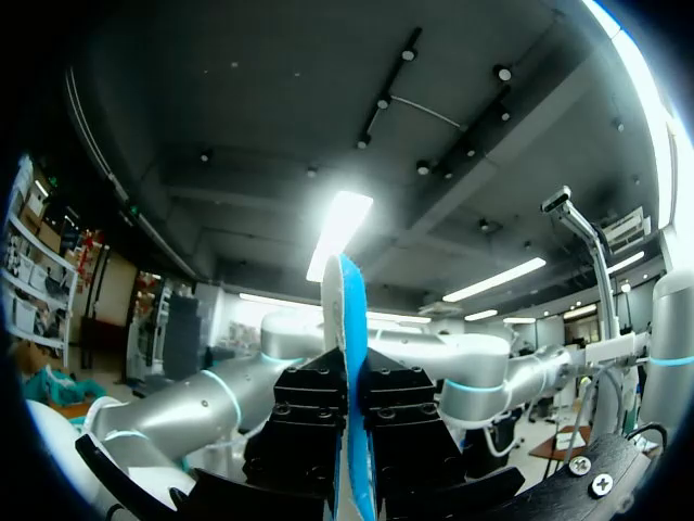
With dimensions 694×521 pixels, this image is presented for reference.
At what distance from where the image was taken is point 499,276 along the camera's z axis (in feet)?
10.168

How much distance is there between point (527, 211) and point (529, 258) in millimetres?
1068

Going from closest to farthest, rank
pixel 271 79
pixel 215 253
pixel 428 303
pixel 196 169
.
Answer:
pixel 271 79
pixel 196 169
pixel 215 253
pixel 428 303

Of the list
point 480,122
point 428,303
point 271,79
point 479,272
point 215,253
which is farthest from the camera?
point 428,303

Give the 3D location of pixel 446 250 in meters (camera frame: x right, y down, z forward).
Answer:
(1.348, -0.245, 3.167)

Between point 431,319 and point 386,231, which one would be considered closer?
point 386,231

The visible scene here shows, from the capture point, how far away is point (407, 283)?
4.486 meters

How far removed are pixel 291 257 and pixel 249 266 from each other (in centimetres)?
130.3

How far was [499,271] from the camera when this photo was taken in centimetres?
337.8

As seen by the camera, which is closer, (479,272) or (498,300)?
(479,272)

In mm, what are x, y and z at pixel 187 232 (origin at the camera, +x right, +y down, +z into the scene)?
(-2824, -578, 3108)

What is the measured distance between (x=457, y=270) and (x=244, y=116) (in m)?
3.821

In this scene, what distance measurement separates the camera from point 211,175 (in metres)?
2.283

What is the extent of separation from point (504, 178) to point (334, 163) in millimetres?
1809

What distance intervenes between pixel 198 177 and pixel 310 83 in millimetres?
1865

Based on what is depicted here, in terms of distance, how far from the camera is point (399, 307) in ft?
15.966

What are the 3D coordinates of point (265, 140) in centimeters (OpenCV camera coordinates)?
(-87.3, -124.3, 189.1)

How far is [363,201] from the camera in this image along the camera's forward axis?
1.994 metres

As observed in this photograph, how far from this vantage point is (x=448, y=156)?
1.898 metres

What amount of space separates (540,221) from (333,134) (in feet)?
9.364

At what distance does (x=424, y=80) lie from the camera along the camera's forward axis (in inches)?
49.30

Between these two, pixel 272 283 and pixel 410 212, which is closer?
pixel 410 212

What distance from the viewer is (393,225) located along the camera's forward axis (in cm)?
290.3
